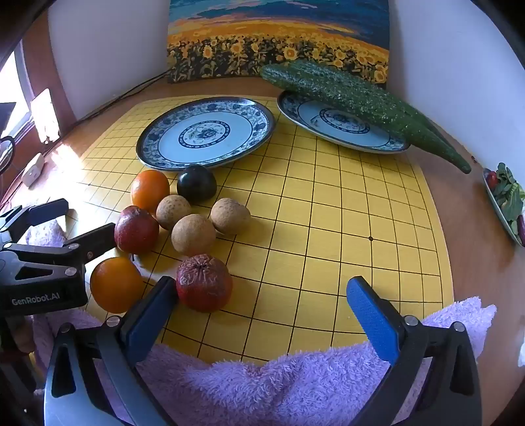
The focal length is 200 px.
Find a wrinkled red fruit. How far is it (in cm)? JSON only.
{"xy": [205, 283], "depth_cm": 8.6}
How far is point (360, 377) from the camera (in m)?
0.067
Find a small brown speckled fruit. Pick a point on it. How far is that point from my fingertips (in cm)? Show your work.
Where the fingertips would meet: at (264, 275), depth ≈ 12.9 cm
Small brown speckled fruit: at (194, 232), depth ≈ 10.6 cm
Forward = object depth - fingertip depth = 10.6 - 12.9 = -2.3 cm
Right of the fingertips ≈ -3.9 cm
Down from the fingertips ≈ -2.9 cm
Total distance = √(forward² + right² + down²) = √((-2.3)² + (-3.9)² + (-2.9)²) = 5.4 cm
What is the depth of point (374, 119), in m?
0.175
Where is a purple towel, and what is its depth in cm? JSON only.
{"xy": [307, 388], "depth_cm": 6.9}
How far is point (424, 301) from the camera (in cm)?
10.1
